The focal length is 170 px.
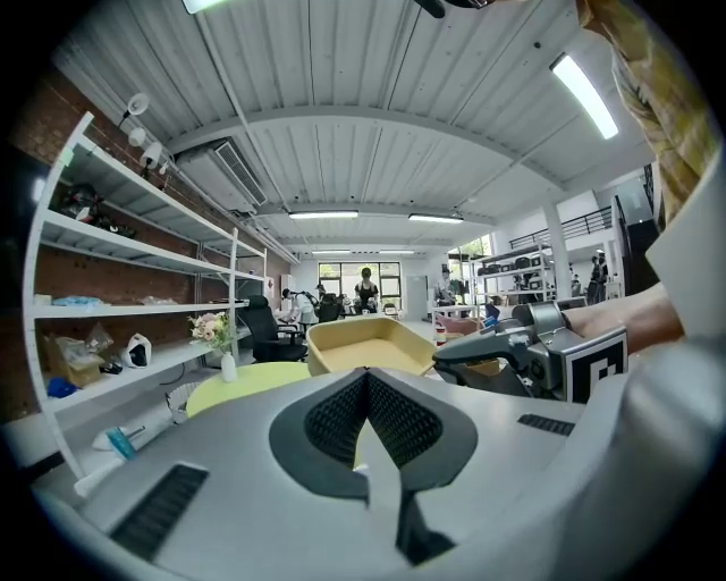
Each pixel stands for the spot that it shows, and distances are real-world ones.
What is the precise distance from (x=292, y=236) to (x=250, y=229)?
194.3 cm

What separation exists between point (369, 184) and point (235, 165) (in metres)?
2.088

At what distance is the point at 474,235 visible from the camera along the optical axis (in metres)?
5.072

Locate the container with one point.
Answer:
(365, 343)

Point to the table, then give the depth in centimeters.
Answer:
[243, 385], 58.0 centimeters

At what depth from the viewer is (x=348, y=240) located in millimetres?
5359

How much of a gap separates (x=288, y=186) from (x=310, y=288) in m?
3.573

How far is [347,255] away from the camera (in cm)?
568.4

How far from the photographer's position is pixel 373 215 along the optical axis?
11.382ft

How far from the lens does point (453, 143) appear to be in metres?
1.749

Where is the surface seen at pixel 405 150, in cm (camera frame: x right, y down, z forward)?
(53.4, -189.6, 196.7)

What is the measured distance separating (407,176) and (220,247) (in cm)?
328.1

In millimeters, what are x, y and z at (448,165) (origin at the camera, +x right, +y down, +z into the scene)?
(1273, -1913, 2193)

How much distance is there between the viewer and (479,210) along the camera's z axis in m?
3.576

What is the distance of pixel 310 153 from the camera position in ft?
6.329

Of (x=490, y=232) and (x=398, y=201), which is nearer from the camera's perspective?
(x=398, y=201)

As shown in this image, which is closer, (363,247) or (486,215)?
(486,215)

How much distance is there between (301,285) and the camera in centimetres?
555.9
